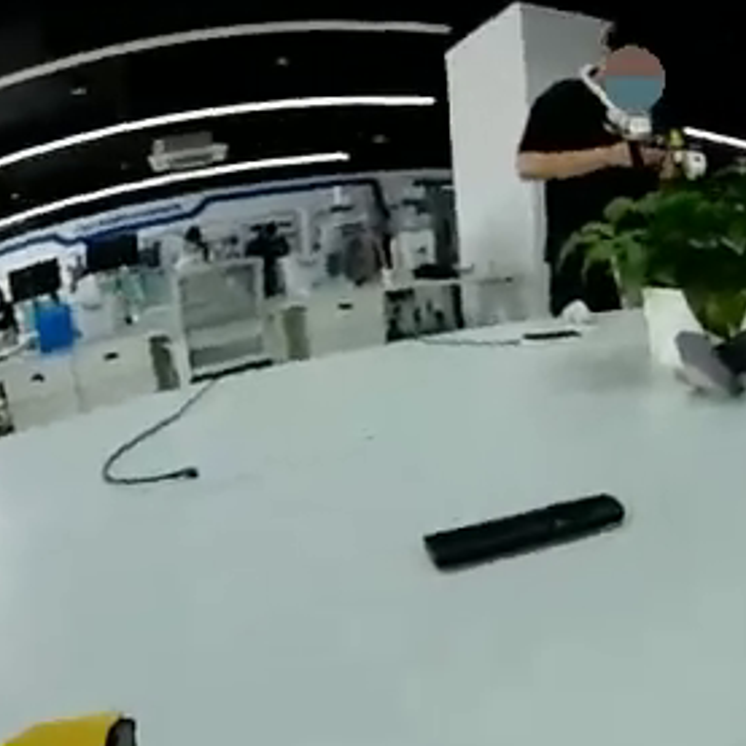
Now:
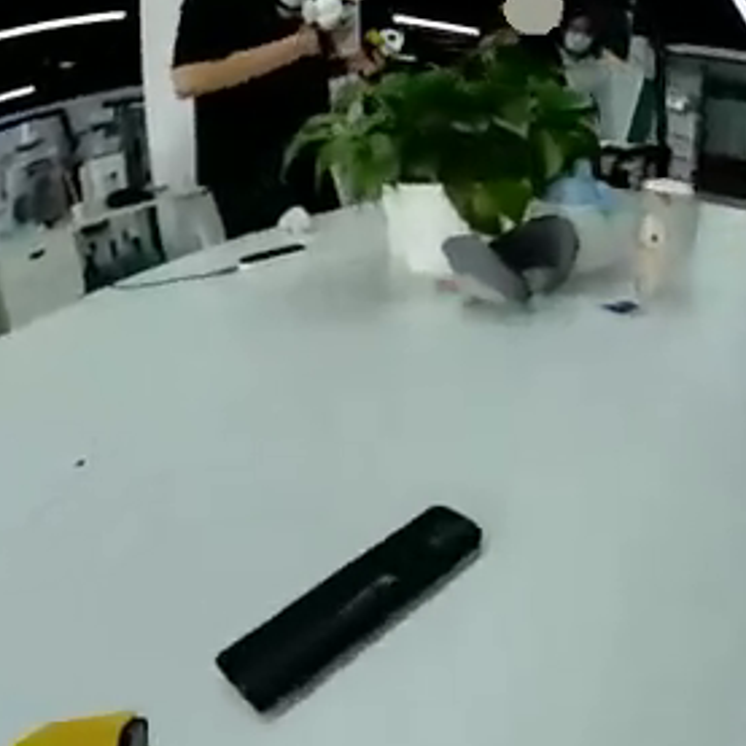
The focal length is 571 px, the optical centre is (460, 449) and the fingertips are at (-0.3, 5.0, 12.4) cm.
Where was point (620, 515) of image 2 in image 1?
[736, 529]
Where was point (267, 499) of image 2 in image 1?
[496, 477]
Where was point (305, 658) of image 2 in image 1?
[484, 548]
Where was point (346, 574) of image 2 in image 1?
[532, 514]
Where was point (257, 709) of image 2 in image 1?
[439, 567]
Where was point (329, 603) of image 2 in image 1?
[513, 525]
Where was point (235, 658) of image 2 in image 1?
[437, 538]
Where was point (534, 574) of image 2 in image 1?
[655, 546]
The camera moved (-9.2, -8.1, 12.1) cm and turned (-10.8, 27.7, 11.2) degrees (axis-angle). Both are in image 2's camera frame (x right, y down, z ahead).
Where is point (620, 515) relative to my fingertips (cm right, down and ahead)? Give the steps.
Same point in image 1: (736, 529)
Lens distortion: too large to triangulate
Depth by eye ≈ 32.3 cm
Right of the camera ≈ 9.3 cm
Down from the camera ≈ 3.8 cm
From the fingertips = (right, down, depth) − fingertips = (9.3, 3.8, 32.3) − (-0.3, 5.0, 12.4) = (9.6, -1.2, 19.9) cm
Between the fingers? no
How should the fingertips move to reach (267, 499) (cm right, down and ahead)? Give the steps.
Same point in image 1: (496, 477)
Lens distortion: small
With the camera's turn undone = (496, 477) rotated by (10.8, -27.7, -11.2) degrees = (199, 386)
Shift in y = 386 − 499 = -113 px
Pixels from centre = 386 − 449 = -63 px
Depth = (focal length × move down − pixels from centre × move ahead) / shift = (571 × (-8.1) − (-63) × 12.1) / (-113) = (-4625.1 − (-762.3)) / (-113) = -3862.8 / (-113) = 34.2 cm
Right of the camera ≈ -12.1 cm
Down from the camera ≈ 3.1 cm
From the fingertips = (right, down, depth) − fingertips = (-12.1, 3.1, 34.2) − (-0.3, 5.0, 12.4) = (-11.8, -1.9, 21.8) cm
Between the fingers? no
